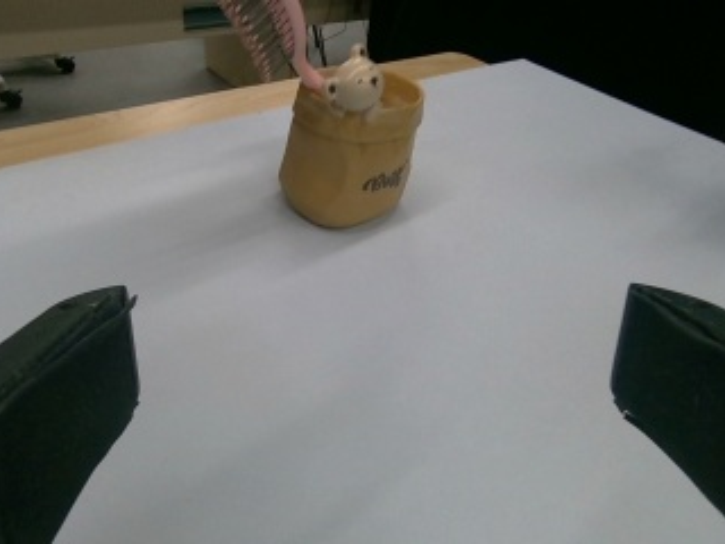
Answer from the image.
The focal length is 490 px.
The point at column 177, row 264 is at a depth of 26.4 cm.
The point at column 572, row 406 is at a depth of 23.8 cm.
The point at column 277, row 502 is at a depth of 17.9 cm.
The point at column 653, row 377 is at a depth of 8.5 cm.
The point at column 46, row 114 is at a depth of 152.8 cm.
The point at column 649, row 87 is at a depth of 120.2 cm.
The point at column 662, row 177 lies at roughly 44.4 cm from the camera.
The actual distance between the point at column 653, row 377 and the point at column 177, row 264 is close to 23.5 cm.
